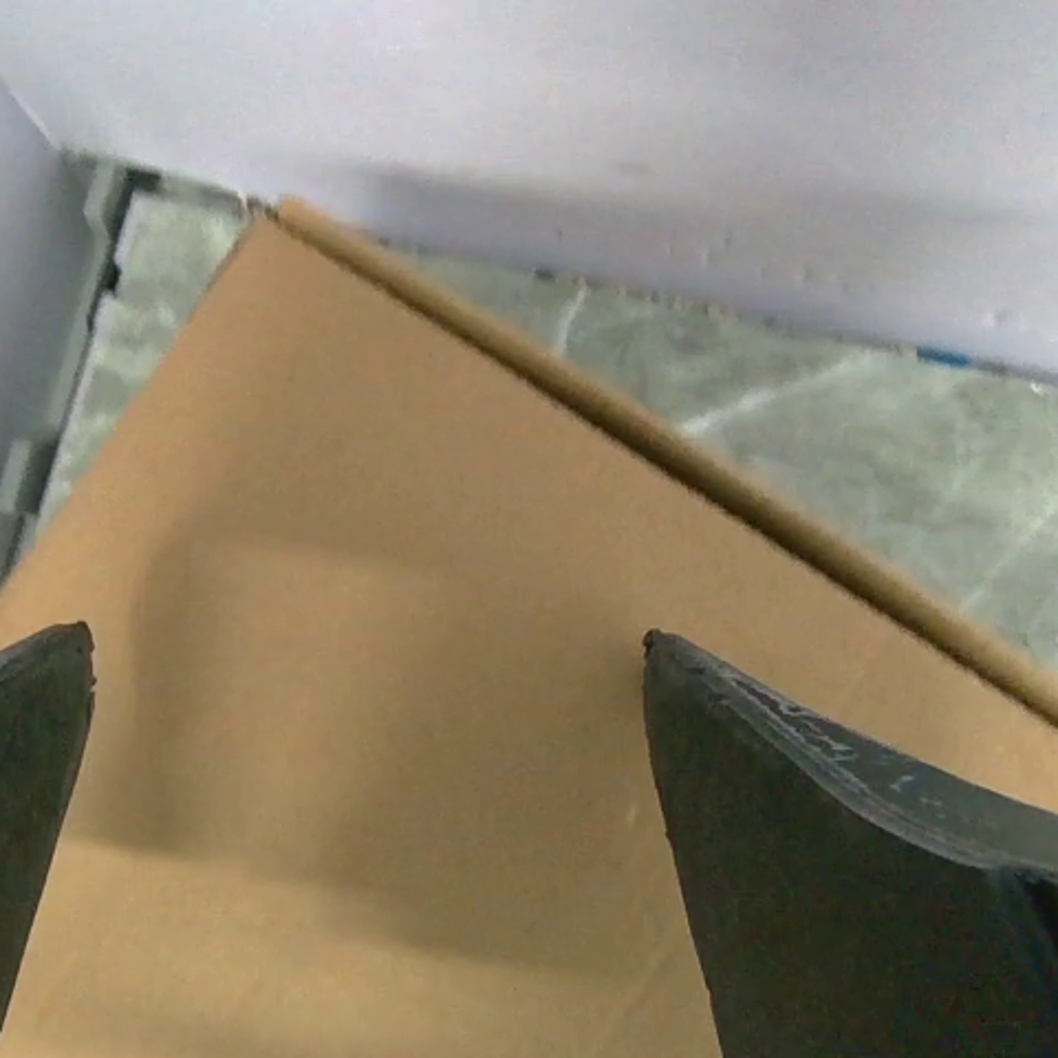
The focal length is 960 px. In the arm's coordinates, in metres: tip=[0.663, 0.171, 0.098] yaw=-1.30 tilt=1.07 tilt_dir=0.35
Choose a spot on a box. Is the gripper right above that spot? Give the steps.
Box: at (375, 541)
Going straight down, the gripper lands at: (371, 649)
Gap right in the image ≈ 0.001 m
Gap up in the image ≈ 0.017 m
Image right, in the arm's axes = (cos(yaw), sin(yaw)) = (cos(-1.30), sin(-1.30)) = (0.267, -0.964)
Image up, in the arm's axes = (-sin(yaw), cos(yaw)) = (0.964, 0.267)
Move = gap right * image right + gap up * image up = 0.001 * (0.267, -0.964) + 0.017 * (0.964, 0.267) = (0.017, 0.004) m
New position = tip + move = (0.663, 0.171) + (0.017, 0.004) = (0.680, 0.175) m
Length of the move = sqrt(0.017^2 + 0.004^2) = 0.017 m
Lined up (within 0.02 m)? 0.017 < 0.02, so yes
